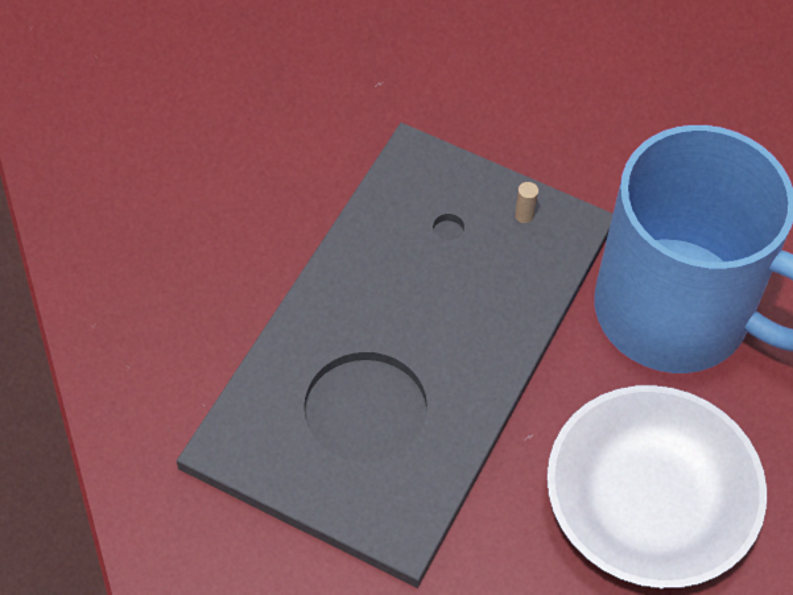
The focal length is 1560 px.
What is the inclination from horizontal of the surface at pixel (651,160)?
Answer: 90 deg
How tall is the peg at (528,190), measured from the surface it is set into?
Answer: 21 mm
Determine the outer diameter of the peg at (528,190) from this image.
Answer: 9 mm
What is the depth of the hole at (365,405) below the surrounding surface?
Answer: 8 mm
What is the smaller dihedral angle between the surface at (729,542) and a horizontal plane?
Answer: 48 deg
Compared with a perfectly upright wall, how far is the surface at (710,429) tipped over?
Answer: 40 deg
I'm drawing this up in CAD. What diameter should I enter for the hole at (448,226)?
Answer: 15 mm
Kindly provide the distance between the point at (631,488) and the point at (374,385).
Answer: 123 mm
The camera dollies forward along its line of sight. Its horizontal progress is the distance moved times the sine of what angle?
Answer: 31 deg
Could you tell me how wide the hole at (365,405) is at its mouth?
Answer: 54 mm
